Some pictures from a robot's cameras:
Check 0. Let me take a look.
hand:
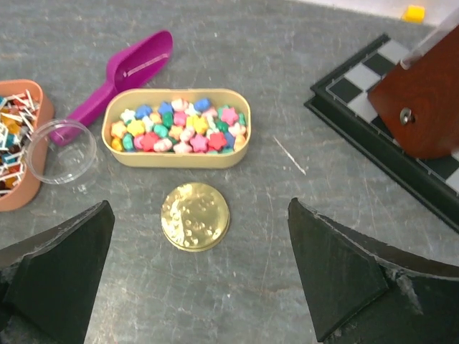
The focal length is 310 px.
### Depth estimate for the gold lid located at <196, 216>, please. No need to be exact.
37 cm

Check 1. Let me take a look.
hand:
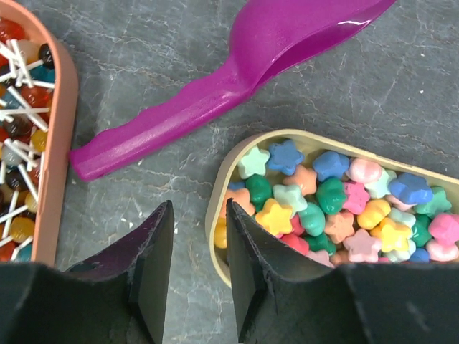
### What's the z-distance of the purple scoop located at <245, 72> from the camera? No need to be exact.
17 cm

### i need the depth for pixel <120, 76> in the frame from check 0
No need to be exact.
43 cm

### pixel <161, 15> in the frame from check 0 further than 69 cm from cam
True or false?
false

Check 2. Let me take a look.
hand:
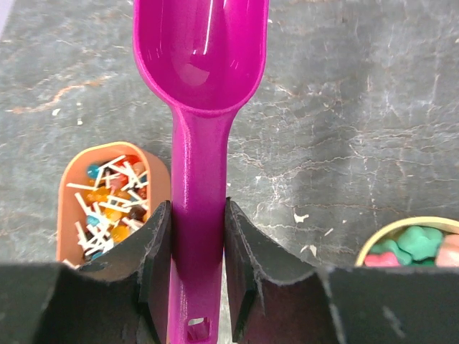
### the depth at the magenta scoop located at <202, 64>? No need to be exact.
14 cm

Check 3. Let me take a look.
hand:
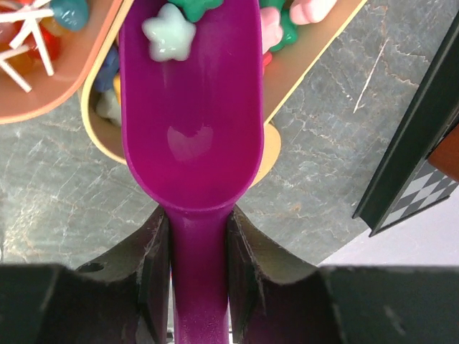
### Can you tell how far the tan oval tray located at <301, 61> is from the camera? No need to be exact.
17 cm

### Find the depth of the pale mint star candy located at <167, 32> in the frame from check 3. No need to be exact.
13 cm

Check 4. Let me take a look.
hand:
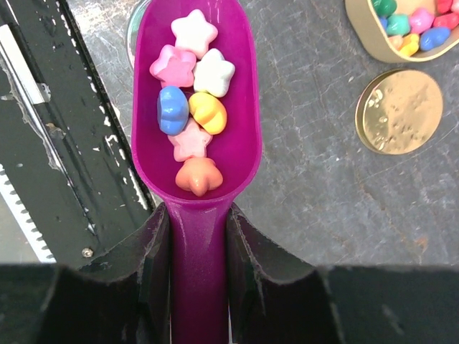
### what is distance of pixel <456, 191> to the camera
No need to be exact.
36 cm

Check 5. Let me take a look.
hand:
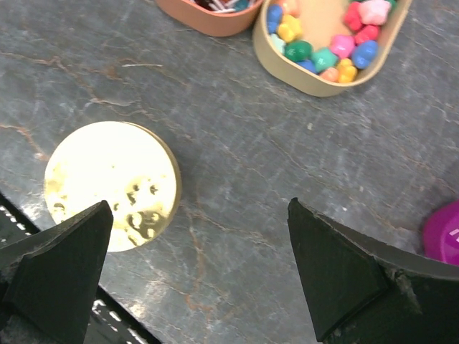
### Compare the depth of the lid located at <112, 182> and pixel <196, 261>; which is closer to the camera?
the lid located at <112, 182>

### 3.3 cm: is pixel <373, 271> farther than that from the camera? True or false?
true

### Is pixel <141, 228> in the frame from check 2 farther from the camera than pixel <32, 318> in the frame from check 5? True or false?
true

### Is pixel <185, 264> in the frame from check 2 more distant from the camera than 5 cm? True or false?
true

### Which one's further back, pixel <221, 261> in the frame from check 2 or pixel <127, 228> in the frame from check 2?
pixel <127, 228> in the frame from check 2

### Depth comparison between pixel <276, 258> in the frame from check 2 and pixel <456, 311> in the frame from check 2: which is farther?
pixel <276, 258> in the frame from check 2

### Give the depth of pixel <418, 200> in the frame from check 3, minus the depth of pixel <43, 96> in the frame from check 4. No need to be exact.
19 cm

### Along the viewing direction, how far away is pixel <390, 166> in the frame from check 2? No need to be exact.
23 cm

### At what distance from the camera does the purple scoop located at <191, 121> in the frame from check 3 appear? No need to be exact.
15 cm

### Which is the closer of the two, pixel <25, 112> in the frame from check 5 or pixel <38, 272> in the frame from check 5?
pixel <38, 272> in the frame from check 5

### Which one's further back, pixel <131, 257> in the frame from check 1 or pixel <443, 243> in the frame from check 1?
pixel <443, 243> in the frame from check 1

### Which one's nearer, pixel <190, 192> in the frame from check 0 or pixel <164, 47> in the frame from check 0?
pixel <190, 192> in the frame from check 0

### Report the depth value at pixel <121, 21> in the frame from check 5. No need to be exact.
26 cm

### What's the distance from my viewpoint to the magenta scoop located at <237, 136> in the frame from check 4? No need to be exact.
15 cm

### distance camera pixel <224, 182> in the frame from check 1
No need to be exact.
17 cm

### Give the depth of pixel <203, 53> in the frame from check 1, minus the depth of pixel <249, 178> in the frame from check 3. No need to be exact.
7 cm

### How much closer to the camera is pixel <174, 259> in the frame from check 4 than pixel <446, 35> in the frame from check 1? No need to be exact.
12 cm

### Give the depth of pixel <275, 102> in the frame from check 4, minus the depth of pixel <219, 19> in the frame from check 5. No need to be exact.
7 cm

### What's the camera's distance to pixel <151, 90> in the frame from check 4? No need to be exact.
15 cm

